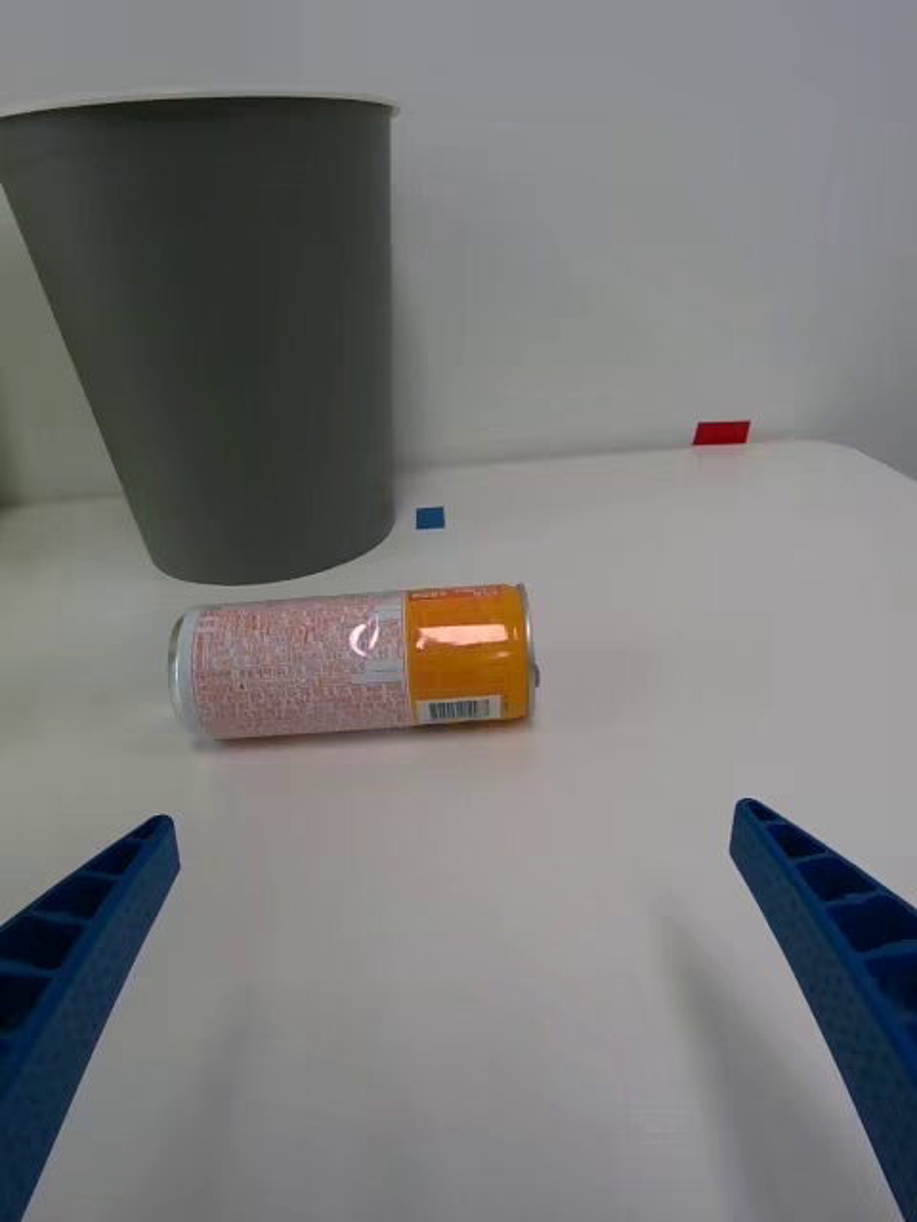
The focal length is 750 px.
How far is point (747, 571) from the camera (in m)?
0.399
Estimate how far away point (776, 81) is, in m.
0.468
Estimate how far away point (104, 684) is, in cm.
34.1
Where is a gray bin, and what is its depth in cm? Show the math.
Position in the image: (228, 333)
Edges: (196, 98), (199, 581)
Apparent size = √((199 - 196)² + (581 - 98)²) = 483 px
Physical size ≈ 23.2 cm
Distance from the camera = focal length · physical size / apparent size = 750 · 23.2 / 483 = 36.0 cm
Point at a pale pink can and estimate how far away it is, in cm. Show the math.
Position in the image: (356, 661)
Edges: (170, 677), (532, 651)
Apparent size = √((532 - 170)² + (677 - 651)²) = 363 px
Physical size ≈ 13.1 cm
Distance from the camera = focal length · physical size / apparent size = 750 · 13.1 / 363 = 27.1 cm
